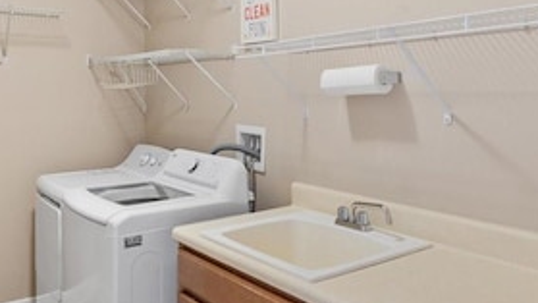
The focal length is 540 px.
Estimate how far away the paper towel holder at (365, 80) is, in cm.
180.5
